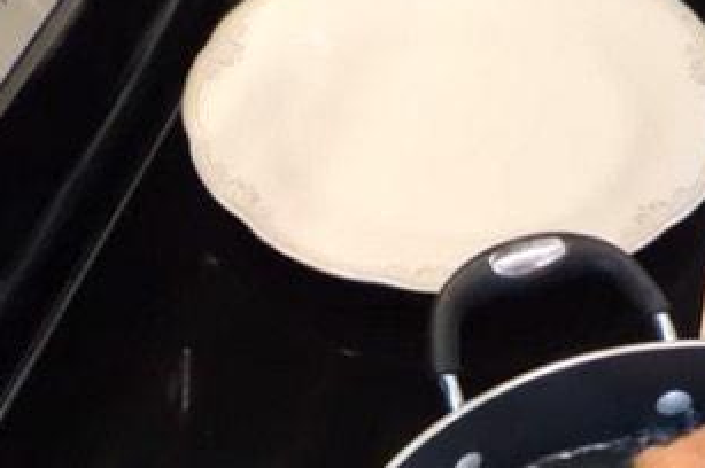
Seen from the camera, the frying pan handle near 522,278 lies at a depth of 77.5 cm.
